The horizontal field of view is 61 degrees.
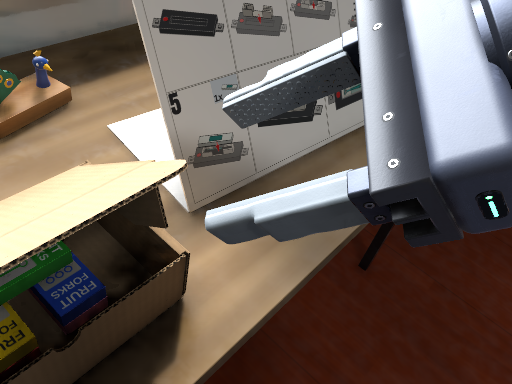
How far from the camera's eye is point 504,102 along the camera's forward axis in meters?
0.13

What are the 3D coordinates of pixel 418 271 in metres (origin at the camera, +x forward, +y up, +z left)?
(1.496, -0.272, -0.555)

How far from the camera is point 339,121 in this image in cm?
67.0

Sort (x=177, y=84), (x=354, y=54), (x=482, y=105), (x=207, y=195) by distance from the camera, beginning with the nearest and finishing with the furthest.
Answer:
(x=482, y=105), (x=354, y=54), (x=177, y=84), (x=207, y=195)

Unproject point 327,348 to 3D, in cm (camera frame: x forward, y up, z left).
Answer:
(123.7, -44.2, -20.2)

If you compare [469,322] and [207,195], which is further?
[469,322]

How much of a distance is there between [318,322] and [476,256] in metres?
0.70

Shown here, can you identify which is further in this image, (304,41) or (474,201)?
(304,41)

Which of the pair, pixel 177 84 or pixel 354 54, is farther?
pixel 177 84

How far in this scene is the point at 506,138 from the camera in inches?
5.01

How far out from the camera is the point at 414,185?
0.14m

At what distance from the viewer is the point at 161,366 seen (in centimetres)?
39.1

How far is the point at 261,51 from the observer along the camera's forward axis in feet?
1.79

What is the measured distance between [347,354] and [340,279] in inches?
9.91

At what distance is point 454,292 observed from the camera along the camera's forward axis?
1459 millimetres

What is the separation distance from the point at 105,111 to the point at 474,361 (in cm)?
124.7

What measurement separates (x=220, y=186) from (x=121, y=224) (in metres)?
0.14

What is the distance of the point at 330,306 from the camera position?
4.385 ft

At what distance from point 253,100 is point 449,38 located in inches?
4.19

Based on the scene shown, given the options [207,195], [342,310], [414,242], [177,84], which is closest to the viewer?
[414,242]

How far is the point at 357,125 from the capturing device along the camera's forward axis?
27.62 inches

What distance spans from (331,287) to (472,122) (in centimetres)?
130.3

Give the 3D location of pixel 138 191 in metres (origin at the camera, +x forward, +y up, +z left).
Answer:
(0.267, 0.000, 0.072)
